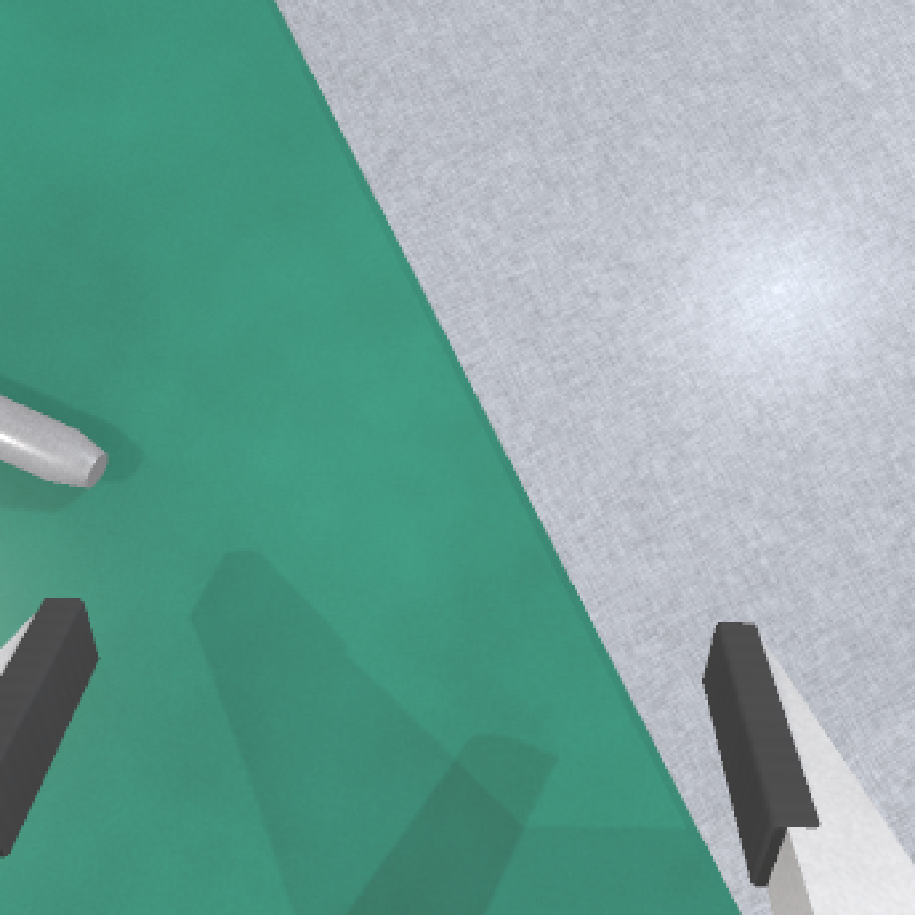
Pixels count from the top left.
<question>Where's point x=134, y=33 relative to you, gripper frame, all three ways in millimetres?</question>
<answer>left: 60, up: 73, forward: 94</answer>
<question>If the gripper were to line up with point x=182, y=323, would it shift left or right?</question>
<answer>left</answer>
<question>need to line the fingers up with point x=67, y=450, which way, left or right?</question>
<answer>left</answer>
